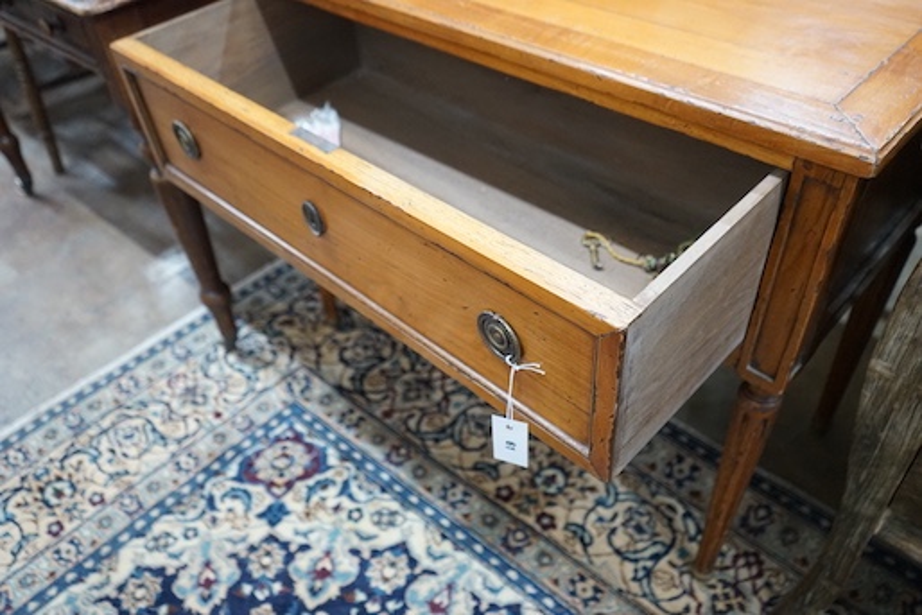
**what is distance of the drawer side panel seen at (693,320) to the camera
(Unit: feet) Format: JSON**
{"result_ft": 4.0}

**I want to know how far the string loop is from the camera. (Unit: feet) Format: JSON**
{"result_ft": 4.2}

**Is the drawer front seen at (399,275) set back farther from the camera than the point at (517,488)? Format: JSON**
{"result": false}

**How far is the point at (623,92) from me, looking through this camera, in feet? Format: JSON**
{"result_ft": 4.2}

